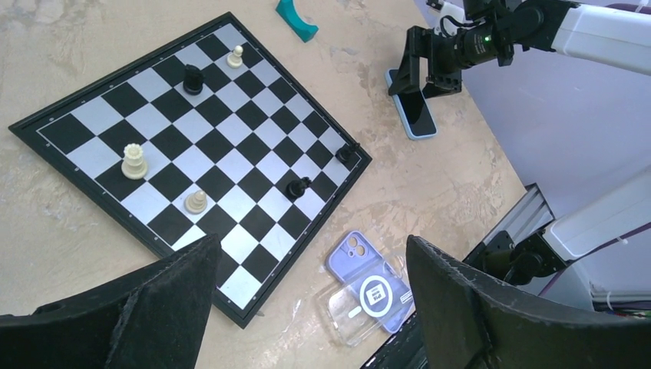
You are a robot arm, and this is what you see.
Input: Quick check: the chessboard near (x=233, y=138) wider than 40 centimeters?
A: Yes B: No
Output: B
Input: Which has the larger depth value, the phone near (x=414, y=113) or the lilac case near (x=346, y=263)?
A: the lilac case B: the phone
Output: B
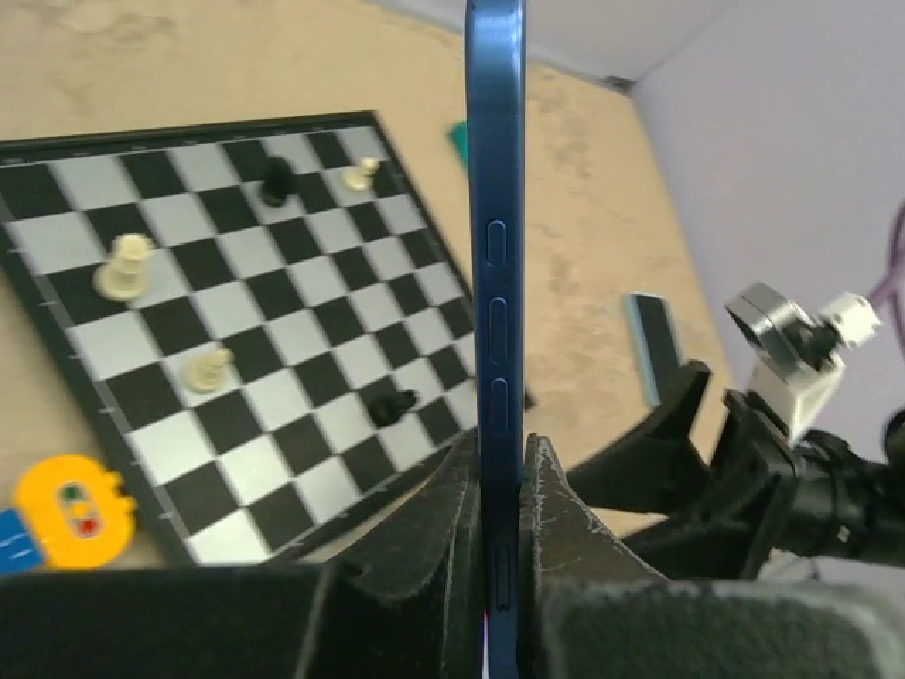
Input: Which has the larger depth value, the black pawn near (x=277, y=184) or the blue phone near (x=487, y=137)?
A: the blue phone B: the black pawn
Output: B
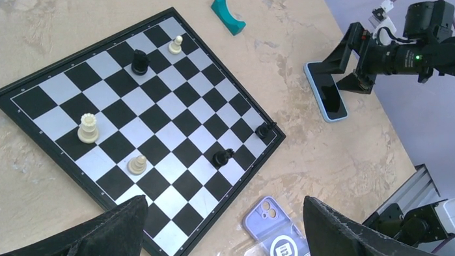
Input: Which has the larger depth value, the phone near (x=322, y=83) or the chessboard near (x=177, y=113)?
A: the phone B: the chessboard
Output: A
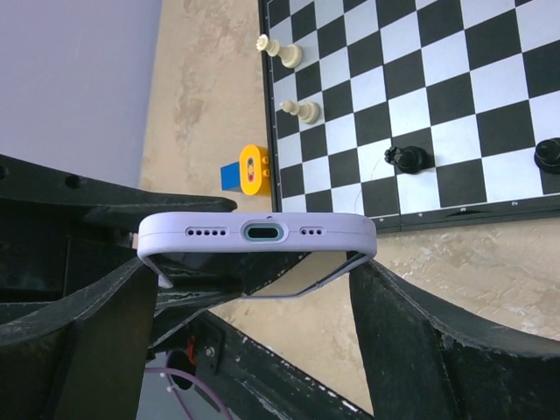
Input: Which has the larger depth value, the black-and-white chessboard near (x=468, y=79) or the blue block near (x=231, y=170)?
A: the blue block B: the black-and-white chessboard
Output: A
